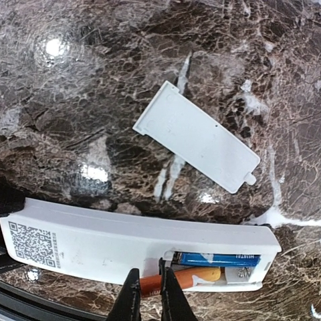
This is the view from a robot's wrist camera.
In camera coordinates, the remote control at pixel x=109, y=245 has a depth of 99 mm.
The orange battery at pixel x=200, y=276 lies at roughly 100 mm from the camera.
The estimated distance from the remote control at pixel x=109, y=245 to pixel x=108, y=118 is 59 mm.
